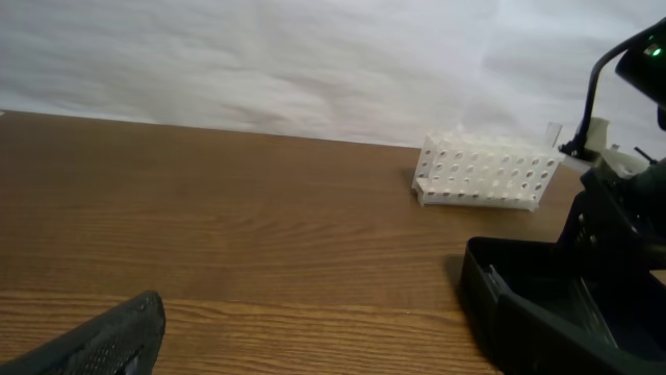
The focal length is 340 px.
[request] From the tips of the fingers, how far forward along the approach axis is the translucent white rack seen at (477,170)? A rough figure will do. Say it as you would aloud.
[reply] Three hundred fifty-four millimetres.
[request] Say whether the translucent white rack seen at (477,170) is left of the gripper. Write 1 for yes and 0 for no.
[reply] 0
